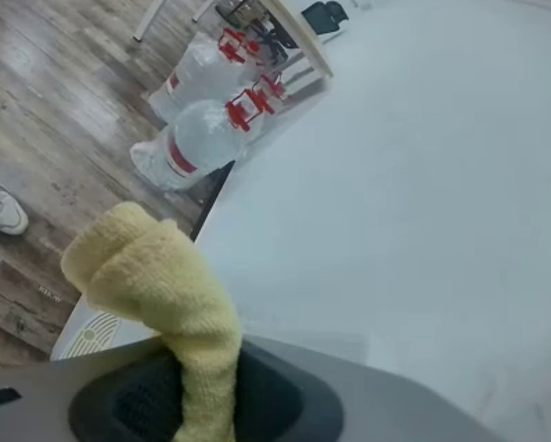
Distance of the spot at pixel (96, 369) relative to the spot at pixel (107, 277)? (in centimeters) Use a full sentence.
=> The distance of the spot at pixel (107, 277) from the spot at pixel (96, 369) is about 3.5 cm.
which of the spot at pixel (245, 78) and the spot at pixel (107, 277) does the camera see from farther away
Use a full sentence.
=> Measured from the camera, the farther of the spot at pixel (245, 78) and the spot at pixel (107, 277) is the spot at pixel (245, 78).
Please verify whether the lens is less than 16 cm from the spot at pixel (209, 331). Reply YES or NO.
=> YES.
